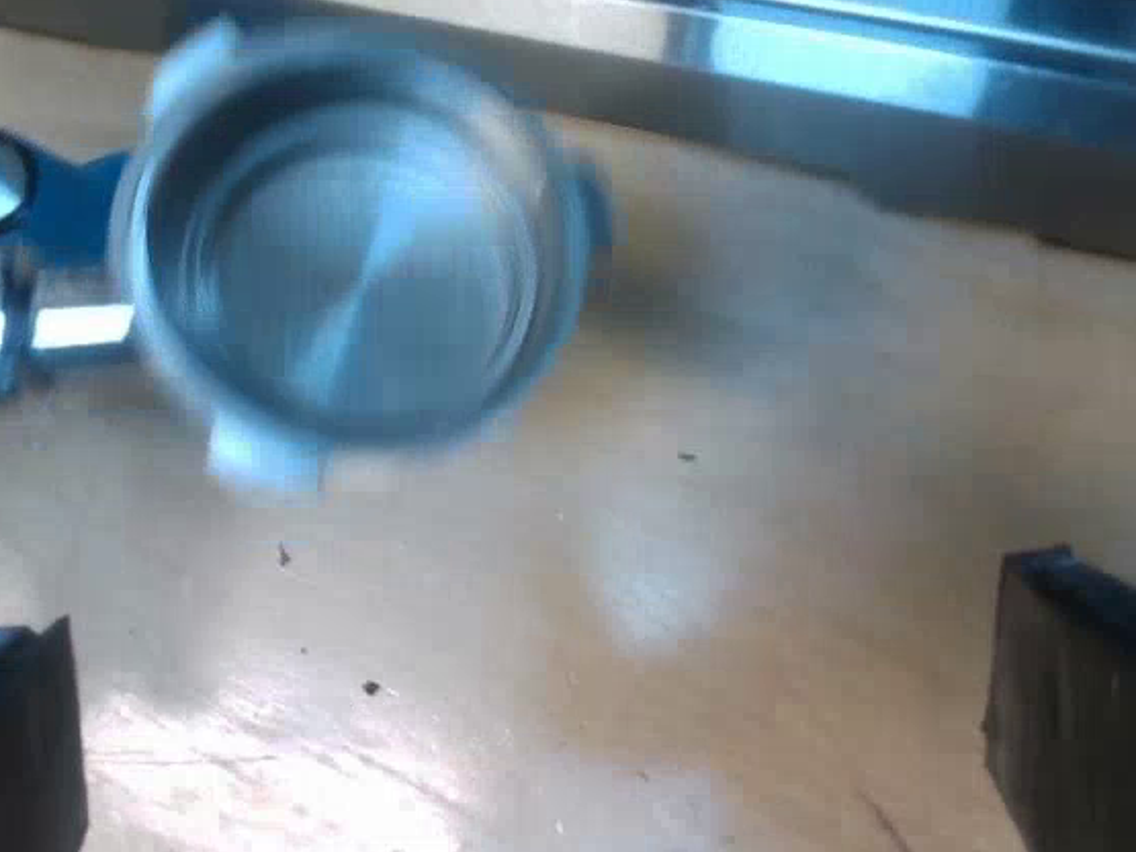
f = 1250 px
(1) How broad is the brushed-metal round basket in centimeters?
Solution: Approximately 6.2 centimetres.
(2) Quick check: how far is the shiny steel espresso machine at (686,39) from the brushed-metal round basket at (348,254) in centimeters?
Solution: Approximately 10.4 centimetres.
